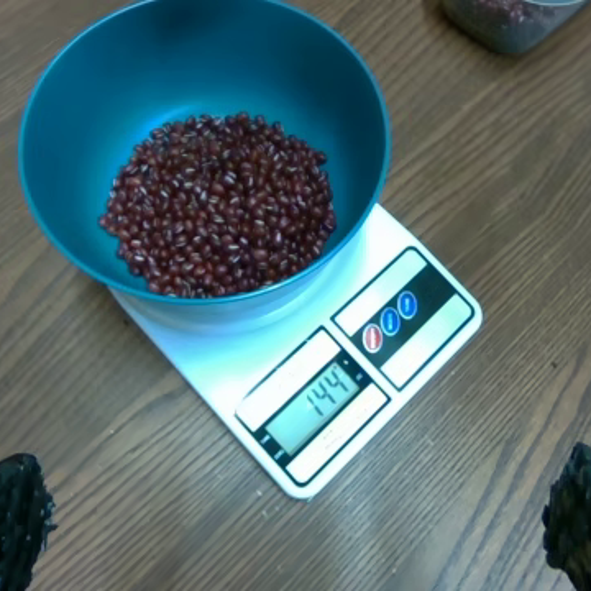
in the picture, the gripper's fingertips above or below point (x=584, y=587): above
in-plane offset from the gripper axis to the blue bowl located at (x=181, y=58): 2.8 inches to the left; 2.4 inches up
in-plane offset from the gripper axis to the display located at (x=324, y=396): 0.3 inches to the right; 4.1 inches down
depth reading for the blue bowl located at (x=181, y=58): 11.5 inches
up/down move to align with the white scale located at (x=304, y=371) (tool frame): 3.6 inches down
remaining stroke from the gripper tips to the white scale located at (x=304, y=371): 6.8 inches
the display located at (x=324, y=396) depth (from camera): 11.4 inches
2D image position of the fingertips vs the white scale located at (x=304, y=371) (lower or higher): lower
